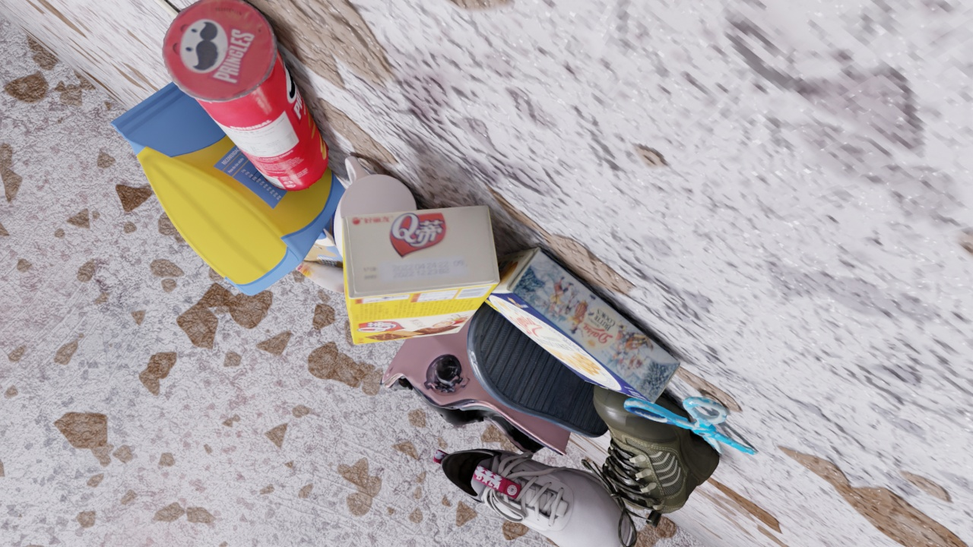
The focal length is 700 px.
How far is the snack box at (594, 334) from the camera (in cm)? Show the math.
Edge pixels: (500, 261), (662, 392)
True span across the view ≈ 17.3 cm
Span in the image = √((662 - 500)² + (392 - 261)²) = 208 px
Depth = focal length · true span / span in the image = 700 · 17.3 / 208 = 58.2 cm
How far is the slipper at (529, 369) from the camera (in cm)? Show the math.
Edge pixels: (468, 328), (605, 433)
True span across the view ≈ 18.3 cm
Span in the image = √((605 - 468)² + (433 - 328)²) = 173 px
Depth = focal length · true span / span in the image = 700 · 18.3 / 173 = 74.0 cm
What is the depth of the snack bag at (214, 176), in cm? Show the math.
Edge pixels: (115, 118), (302, 261)
True span across the view ≈ 24.2 cm
Span in the image = √((302 - 115)² + (261 - 118)²) = 235 px
Depth = focal length · true span / span in the image = 700 · 24.2 / 235 = 72.1 cm
